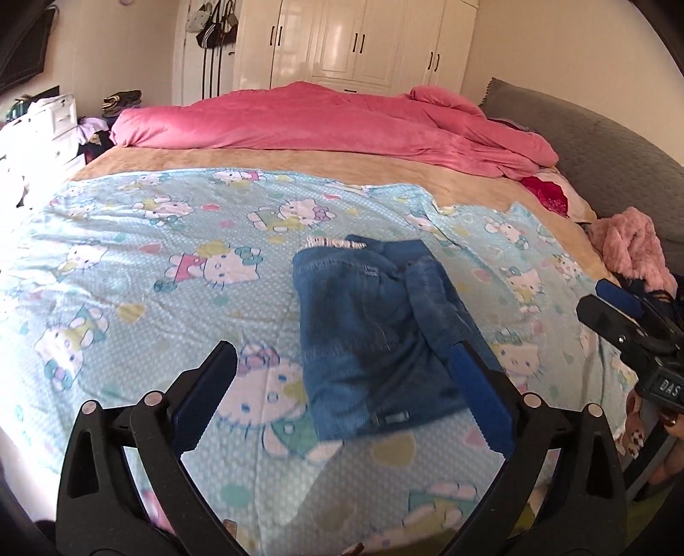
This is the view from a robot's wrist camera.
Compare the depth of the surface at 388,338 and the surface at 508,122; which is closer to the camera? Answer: The surface at 388,338 is nearer.
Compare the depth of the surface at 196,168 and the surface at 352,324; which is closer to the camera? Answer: The surface at 352,324 is nearer.
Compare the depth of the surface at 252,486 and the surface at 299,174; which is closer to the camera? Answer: The surface at 252,486 is nearer.
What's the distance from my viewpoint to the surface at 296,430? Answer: Maybe 17.0cm.
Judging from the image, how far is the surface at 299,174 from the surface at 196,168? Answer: Straight line: 23.7cm.
